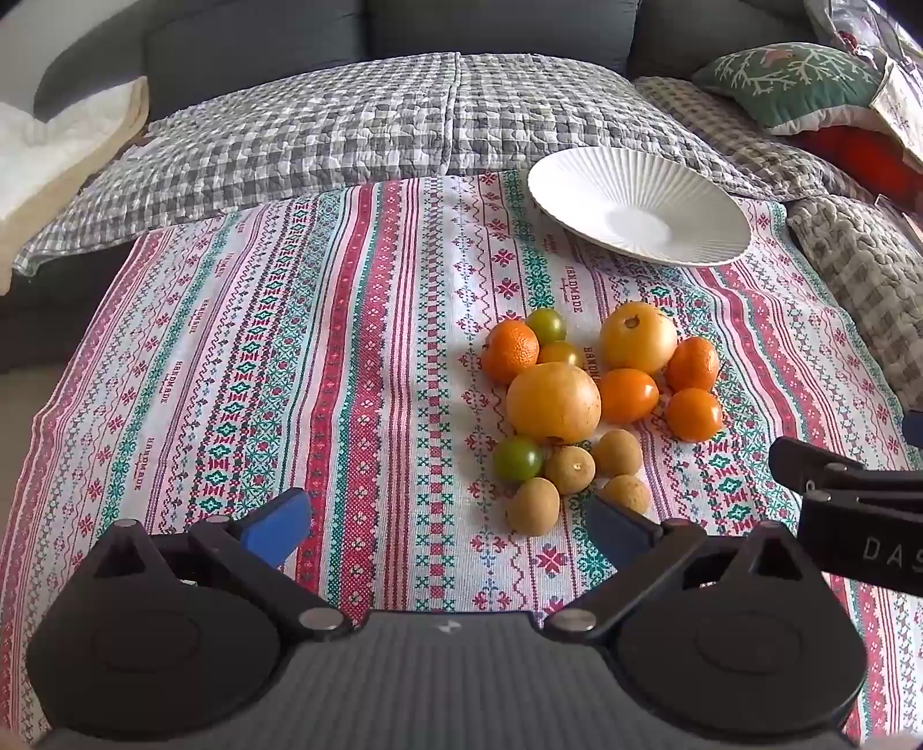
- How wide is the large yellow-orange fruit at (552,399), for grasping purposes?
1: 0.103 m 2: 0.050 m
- 2
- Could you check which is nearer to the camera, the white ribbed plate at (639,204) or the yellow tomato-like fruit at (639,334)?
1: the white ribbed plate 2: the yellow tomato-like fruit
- 2
